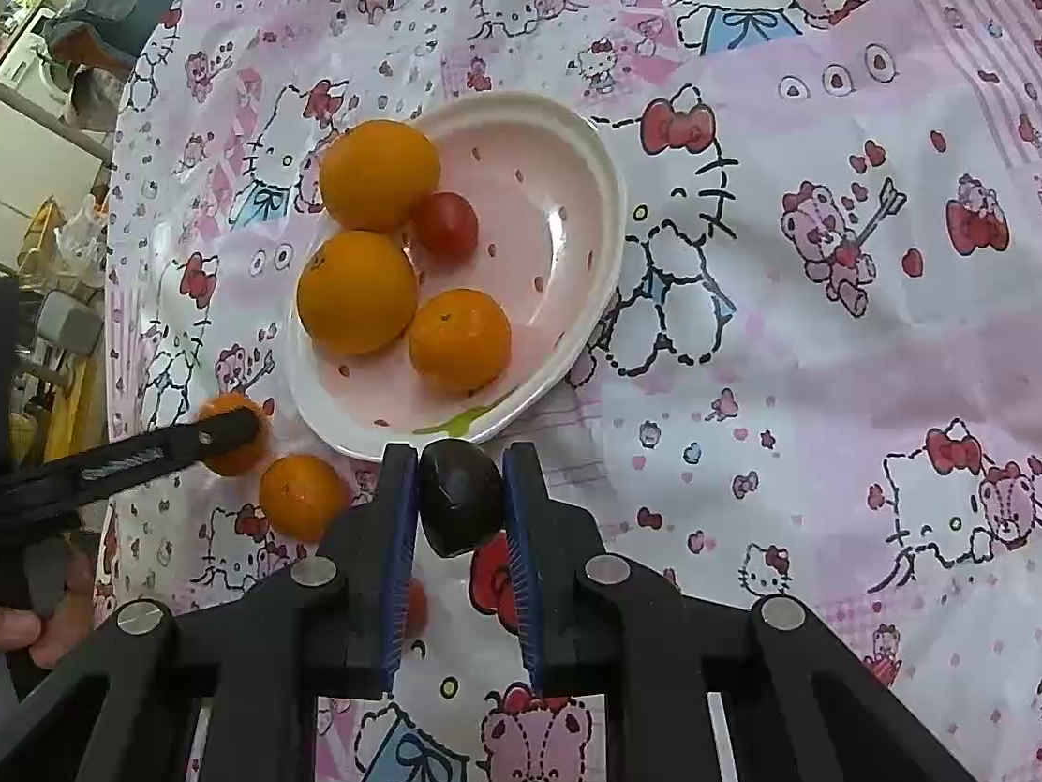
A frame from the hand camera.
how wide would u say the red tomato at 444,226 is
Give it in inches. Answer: 1.4 in.
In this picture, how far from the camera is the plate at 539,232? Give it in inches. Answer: 10.8 in.
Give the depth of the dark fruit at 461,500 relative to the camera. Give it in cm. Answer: 10.8 cm.
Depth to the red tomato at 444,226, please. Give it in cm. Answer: 28.0 cm.
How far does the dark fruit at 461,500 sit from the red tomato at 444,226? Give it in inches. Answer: 7.4 in.
